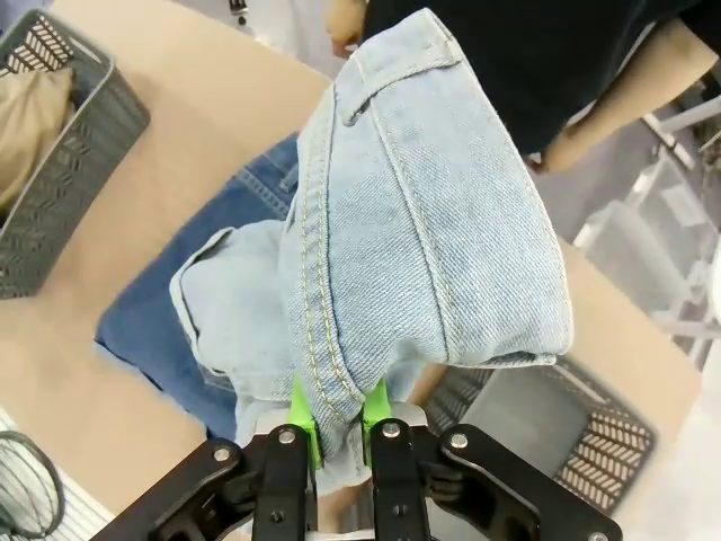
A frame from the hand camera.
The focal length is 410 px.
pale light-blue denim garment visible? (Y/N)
Y
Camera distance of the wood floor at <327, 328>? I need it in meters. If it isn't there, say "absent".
absent
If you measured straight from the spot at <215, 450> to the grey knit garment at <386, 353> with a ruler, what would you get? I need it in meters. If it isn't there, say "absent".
absent
